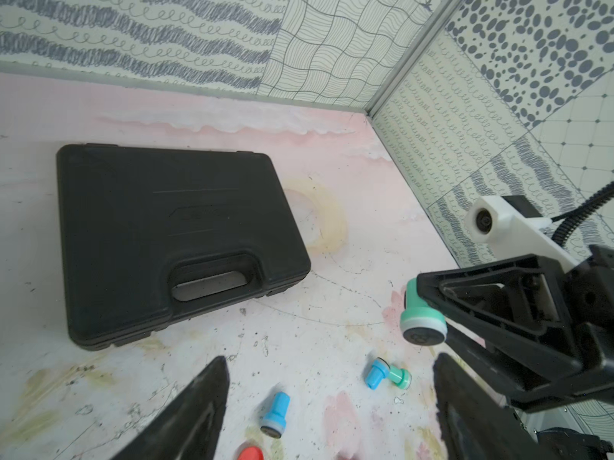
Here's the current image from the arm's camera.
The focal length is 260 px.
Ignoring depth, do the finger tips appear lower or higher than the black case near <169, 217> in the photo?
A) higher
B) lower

B) lower

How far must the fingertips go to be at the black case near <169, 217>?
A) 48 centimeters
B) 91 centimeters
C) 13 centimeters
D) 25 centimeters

D) 25 centimeters

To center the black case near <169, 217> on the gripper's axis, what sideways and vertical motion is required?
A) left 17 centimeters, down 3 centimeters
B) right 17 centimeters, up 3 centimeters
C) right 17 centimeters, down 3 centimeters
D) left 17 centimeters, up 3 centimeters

A) left 17 centimeters, down 3 centimeters

